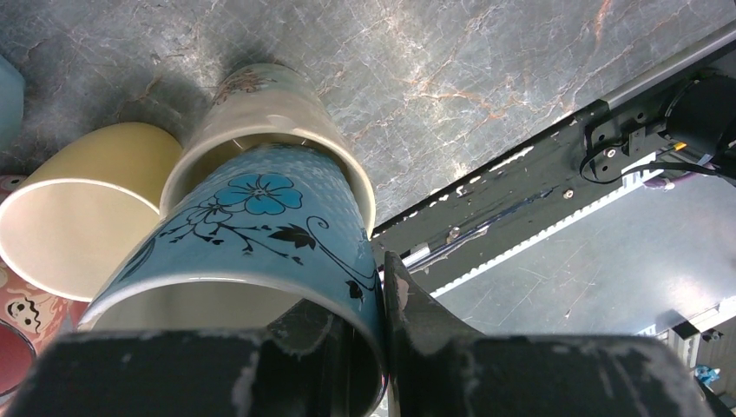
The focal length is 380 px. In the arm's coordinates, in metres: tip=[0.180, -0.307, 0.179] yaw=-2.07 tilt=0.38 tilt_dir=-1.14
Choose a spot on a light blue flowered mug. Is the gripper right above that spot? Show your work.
Light blue flowered mug: at (264, 230)
Spot straight below the gripper: (351, 209)
Offset right in the picture ≈ -0.035 m
Offset up in the picture ≈ 0.039 m, after correcting for the viewing angle (in raw pixels, the point is below the landing spot)
Picture right, in the arm's axes = (cos(yaw), sin(yaw)) = (cos(-2.07), sin(-2.07)) = (-0.479, -0.878)
Picture up, in the arm's axes = (-sin(yaw), cos(yaw)) = (0.878, -0.479)
Move = offset right * picture right + offset up * picture up = -0.035 * (-0.479, -0.878) + 0.039 * (0.878, -0.479) = (0.051, 0.012) m
Goal = tip + move = (0.180, -0.307) + (0.051, 0.012) = (0.231, -0.295) m
Length of the move = sqrt(0.051^2 + 0.012^2) = 0.052 m
Lined up (within 0.02 m)? 0.052 >= 0.02, so no
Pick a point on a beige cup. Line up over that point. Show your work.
Beige cup: at (80, 210)
Spot straight below the gripper: (351, 209)
Offset right in the picture ≈ -0.156 m
Offset up in the picture ≈ -0.029 m
Picture right, in the arm's axes = (cos(yaw), sin(yaw)) = (cos(-2.07), sin(-2.07)) = (-0.479, -0.878)
Picture up, in the arm's axes = (-sin(yaw), cos(yaw)) = (0.878, -0.479)
Move = offset right * picture right + offset up * picture up = -0.156 * (-0.479, -0.878) + (-0.029) * (0.878, -0.479) = (0.049, 0.151) m
Goal = tip + move = (0.180, -0.307) + (0.049, 0.151) = (0.229, -0.156) m
Length of the move = sqrt(0.049^2 + 0.151^2) = 0.159 m
Lined up before moving (within 0.02 m)? 0.159 >= 0.02, so no
